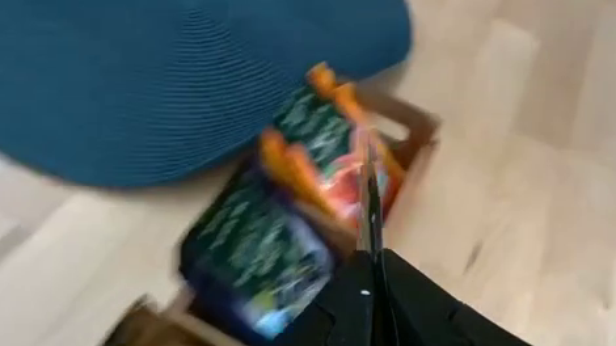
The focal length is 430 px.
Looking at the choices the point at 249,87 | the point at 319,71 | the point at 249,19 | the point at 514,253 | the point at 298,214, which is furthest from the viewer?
the point at 249,19

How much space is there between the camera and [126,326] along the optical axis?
154 mm

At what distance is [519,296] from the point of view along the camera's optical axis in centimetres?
26.1

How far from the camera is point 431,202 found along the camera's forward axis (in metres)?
0.29

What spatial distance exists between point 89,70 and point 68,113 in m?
0.04

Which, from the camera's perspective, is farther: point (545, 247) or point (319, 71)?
point (545, 247)

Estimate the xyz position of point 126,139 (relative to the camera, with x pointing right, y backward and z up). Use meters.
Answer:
(-0.120, -0.285, 0.022)

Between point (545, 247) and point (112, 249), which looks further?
point (545, 247)

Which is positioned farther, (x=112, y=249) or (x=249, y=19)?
(x=249, y=19)

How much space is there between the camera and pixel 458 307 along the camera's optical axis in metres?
0.07

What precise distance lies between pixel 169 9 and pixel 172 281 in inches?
9.14

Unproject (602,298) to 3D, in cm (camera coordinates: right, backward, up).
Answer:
(19.2, -26.6, -8.2)

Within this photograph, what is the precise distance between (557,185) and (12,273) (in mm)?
363

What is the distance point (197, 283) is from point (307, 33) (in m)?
0.25

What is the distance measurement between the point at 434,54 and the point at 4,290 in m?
0.35

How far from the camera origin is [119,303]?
9.21 inches

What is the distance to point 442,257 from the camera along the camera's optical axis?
27.0cm

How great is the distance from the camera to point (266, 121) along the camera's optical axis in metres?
0.30

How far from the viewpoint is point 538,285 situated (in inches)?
10.48

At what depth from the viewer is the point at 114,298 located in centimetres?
23.5

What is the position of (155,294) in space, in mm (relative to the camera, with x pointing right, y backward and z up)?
(-87, -239, -69)

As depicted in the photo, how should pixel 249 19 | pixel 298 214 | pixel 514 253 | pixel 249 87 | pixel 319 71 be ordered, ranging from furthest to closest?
pixel 249 19
pixel 249 87
pixel 514 253
pixel 319 71
pixel 298 214

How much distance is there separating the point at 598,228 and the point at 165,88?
328 millimetres
